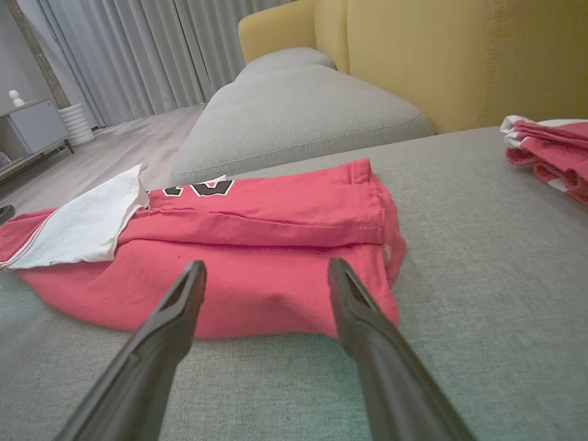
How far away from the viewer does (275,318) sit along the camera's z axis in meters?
0.151

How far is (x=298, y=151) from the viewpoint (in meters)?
0.588

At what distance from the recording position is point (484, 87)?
0.525 metres

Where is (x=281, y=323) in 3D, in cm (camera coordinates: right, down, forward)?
(-0.6, 5.3, 15.2)

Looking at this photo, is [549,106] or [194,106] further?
[194,106]

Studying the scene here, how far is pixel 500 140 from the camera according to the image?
36.4cm

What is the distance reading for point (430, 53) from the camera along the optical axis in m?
0.644

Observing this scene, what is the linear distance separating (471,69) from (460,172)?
336 mm

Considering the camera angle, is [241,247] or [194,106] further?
[194,106]

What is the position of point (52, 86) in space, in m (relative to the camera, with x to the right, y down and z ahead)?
(-2.294, -1.286, 2.695)

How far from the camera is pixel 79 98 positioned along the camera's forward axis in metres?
3.231

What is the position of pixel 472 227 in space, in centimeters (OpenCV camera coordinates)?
(12.5, 0.5, 22.5)

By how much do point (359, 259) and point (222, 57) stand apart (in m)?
3.668

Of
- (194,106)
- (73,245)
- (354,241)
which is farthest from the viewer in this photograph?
(194,106)

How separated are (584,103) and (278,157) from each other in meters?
0.496

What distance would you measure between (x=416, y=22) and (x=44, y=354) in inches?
32.92

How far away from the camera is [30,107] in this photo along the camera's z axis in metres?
2.208

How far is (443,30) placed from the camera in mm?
583

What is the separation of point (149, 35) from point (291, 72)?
278.4cm

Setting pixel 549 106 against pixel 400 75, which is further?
pixel 400 75

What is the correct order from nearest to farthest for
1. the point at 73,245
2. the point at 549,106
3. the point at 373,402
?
1. the point at 373,402
2. the point at 73,245
3. the point at 549,106

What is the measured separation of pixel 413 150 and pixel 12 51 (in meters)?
3.664

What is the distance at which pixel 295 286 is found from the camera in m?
0.152
